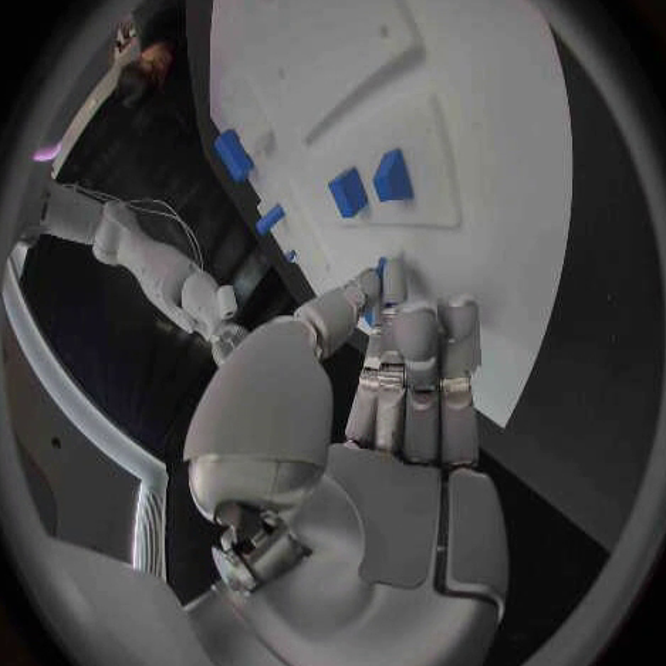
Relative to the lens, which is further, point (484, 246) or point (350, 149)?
point (350, 149)

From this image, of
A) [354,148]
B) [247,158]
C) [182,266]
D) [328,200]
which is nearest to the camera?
[354,148]

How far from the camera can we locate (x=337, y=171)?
0.405 ft

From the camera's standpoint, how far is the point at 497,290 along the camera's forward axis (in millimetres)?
84

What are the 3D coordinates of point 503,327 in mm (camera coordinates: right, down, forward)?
(105, -3, 91)

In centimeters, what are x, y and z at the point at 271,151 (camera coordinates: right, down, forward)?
(-6.7, -15.9, 17.1)

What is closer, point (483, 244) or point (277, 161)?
point (483, 244)

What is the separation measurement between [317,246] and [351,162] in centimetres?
14.0

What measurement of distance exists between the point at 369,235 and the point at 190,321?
15.82 inches

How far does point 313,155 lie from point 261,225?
0.114 meters

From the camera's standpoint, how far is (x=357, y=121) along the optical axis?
0.282ft

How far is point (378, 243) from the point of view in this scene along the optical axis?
0.148m

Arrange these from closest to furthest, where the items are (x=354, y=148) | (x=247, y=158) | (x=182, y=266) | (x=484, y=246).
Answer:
1. (x=484, y=246)
2. (x=354, y=148)
3. (x=247, y=158)
4. (x=182, y=266)

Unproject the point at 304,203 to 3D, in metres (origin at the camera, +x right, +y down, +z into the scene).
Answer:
(-0.031, -0.114, 0.194)

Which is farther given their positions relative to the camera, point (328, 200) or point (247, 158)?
point (247, 158)

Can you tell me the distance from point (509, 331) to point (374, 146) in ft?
0.386

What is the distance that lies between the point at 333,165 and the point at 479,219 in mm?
103

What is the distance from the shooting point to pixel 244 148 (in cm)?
19.3

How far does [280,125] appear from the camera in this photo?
12.8 cm

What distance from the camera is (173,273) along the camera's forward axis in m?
0.326

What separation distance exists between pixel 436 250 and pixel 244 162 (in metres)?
0.264

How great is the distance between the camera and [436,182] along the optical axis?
0.075 metres

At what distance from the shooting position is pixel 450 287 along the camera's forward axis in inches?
4.45
